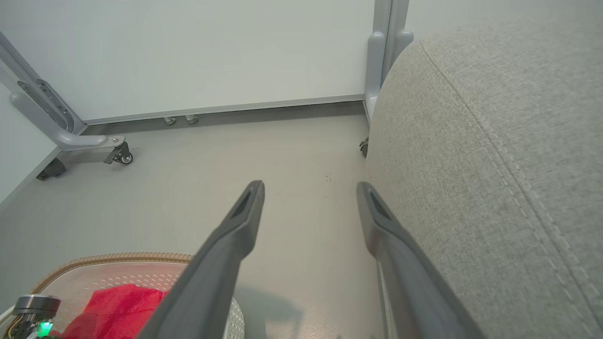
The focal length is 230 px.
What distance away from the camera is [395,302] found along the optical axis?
6.7cm

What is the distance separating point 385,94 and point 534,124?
0.617 feet

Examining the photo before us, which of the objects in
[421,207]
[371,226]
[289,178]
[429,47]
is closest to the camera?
[371,226]

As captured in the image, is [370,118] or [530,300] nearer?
[530,300]

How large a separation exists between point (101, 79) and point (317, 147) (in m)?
0.652

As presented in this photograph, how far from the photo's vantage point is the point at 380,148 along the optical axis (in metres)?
0.297

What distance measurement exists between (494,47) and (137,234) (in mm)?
689

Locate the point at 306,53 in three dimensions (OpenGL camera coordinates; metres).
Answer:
(0.014, 0.289, -0.578)

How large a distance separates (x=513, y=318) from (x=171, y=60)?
755 millimetres

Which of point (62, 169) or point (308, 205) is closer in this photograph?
point (308, 205)

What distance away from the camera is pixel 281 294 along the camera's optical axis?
0.400 metres

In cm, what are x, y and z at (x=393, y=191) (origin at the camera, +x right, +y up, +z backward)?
(9.5, -2.4, -23.8)

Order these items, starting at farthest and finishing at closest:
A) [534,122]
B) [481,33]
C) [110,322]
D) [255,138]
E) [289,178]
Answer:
[255,138]
[289,178]
[110,322]
[481,33]
[534,122]

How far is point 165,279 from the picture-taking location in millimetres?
348

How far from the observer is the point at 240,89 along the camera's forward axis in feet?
2.152

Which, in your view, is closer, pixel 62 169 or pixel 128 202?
pixel 128 202

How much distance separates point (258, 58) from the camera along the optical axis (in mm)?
589

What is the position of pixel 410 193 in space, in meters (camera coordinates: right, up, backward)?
(0.094, -0.022, -0.199)

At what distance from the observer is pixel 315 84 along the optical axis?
63.8cm

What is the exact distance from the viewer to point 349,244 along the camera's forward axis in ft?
1.456

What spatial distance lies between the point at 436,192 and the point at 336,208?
1.124 ft

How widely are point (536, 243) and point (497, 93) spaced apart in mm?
109

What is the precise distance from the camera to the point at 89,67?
0.613 metres
